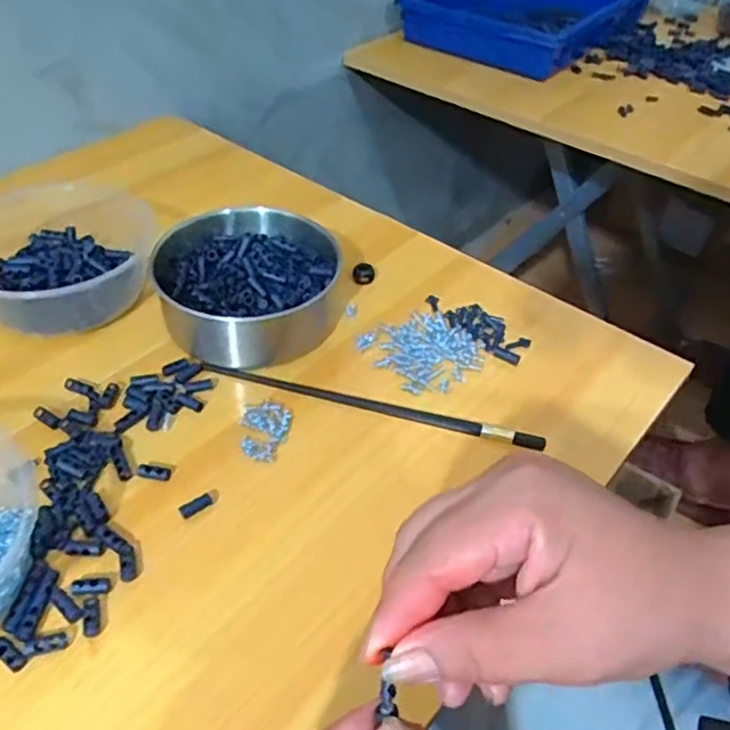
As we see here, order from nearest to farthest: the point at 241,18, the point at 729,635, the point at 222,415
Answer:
the point at 729,635 < the point at 222,415 < the point at 241,18

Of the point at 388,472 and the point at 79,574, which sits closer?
the point at 79,574

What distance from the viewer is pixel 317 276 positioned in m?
0.499

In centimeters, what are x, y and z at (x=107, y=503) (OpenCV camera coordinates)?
(-14.4, 7.7, 38.5)

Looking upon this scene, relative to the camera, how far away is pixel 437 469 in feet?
1.362

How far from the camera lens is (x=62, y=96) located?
623mm

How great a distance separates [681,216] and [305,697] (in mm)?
1046

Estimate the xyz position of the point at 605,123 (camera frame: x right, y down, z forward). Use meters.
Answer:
(0.254, -0.255, 0.729)

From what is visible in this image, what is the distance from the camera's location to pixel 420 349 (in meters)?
0.487

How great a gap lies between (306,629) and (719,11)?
95.5 centimetres

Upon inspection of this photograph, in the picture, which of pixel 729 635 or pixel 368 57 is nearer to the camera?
pixel 729 635

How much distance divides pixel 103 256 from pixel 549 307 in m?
0.342

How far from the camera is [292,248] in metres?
0.511

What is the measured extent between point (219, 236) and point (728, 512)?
798 millimetres

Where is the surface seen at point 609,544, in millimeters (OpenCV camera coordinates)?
(76, 56, 214)

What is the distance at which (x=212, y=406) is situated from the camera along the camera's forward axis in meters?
0.441

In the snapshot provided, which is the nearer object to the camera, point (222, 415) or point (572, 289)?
point (222, 415)

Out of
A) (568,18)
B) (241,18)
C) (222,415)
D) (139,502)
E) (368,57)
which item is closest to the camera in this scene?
(139,502)

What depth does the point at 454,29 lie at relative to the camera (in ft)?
2.614

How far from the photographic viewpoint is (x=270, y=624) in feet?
1.121

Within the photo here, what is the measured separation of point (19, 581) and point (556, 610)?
10.28 inches

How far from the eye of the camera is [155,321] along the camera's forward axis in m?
0.475

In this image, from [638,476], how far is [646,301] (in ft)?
1.650
